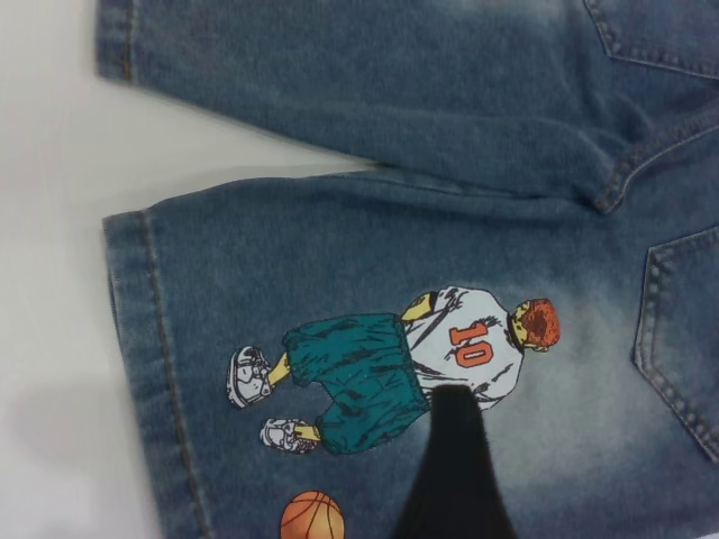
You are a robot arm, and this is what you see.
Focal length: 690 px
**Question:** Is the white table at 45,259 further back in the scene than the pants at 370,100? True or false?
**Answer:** False.

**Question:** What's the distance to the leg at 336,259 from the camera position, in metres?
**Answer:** Approximately 0.296 m.

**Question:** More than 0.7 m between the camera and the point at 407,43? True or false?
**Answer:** False.

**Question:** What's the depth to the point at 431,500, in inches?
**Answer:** Approximately 3.5 in.

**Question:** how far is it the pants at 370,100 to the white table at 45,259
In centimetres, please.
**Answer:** Approximately 15.4 cm.

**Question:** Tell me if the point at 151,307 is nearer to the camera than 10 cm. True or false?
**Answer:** False.

